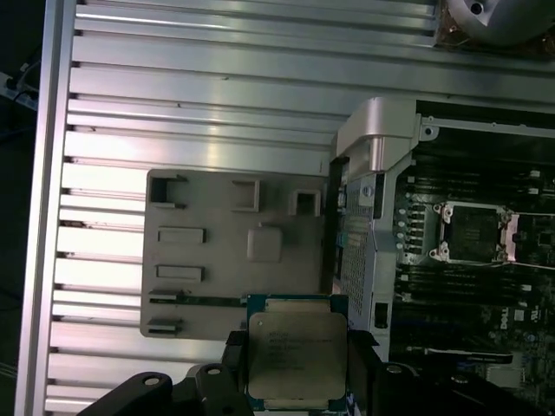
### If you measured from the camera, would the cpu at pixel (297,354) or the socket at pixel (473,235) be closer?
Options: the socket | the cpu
the cpu

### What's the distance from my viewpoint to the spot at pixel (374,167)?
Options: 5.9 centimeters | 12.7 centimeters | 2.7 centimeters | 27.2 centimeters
27.2 centimeters

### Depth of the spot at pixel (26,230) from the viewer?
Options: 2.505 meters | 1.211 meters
1.211 meters

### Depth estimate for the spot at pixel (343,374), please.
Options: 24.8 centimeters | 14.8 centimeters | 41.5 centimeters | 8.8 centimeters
14.8 centimeters

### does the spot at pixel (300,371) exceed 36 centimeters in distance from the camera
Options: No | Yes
No

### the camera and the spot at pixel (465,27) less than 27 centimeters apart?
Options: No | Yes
No

